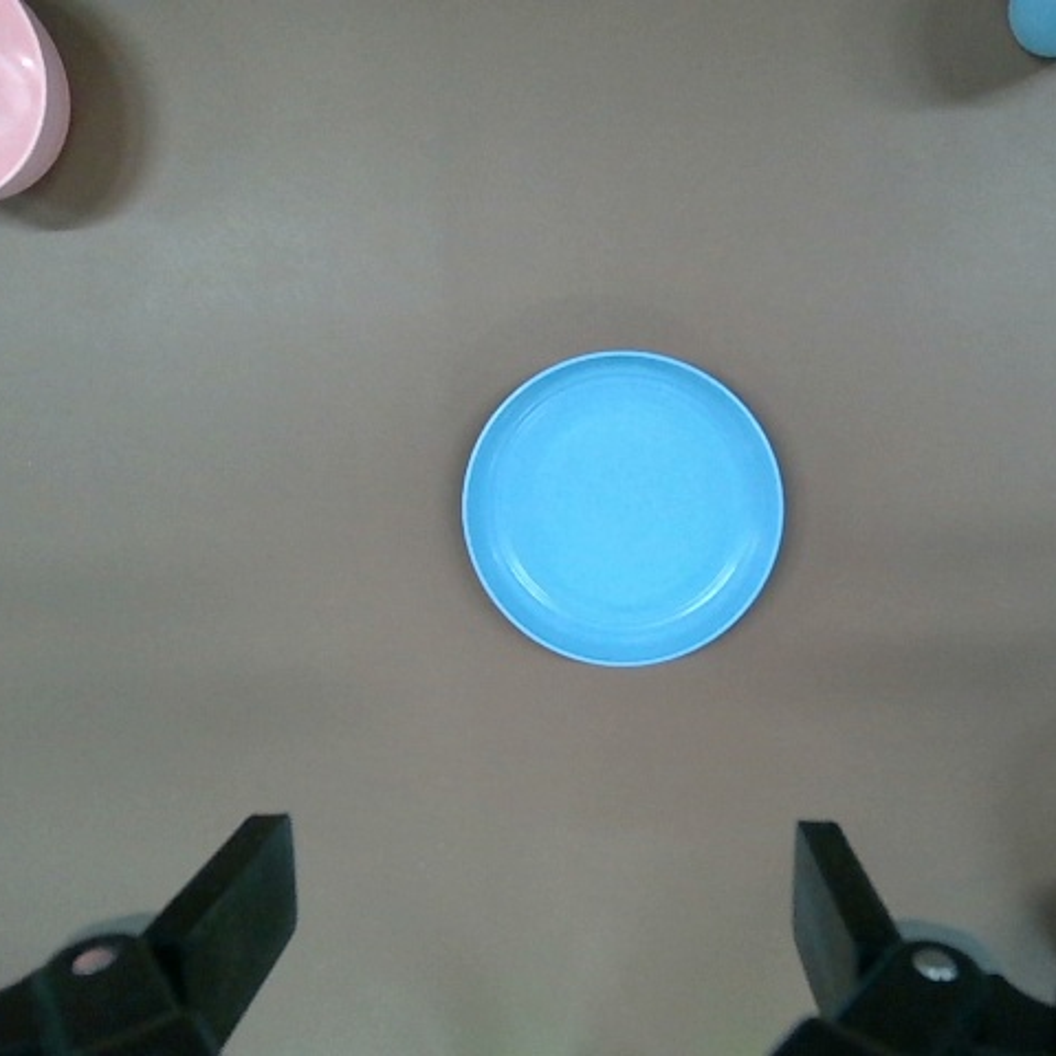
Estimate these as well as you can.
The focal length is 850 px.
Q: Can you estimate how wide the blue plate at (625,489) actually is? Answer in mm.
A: approximately 197 millimeters
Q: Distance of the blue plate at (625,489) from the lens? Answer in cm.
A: approximately 53.9 centimeters
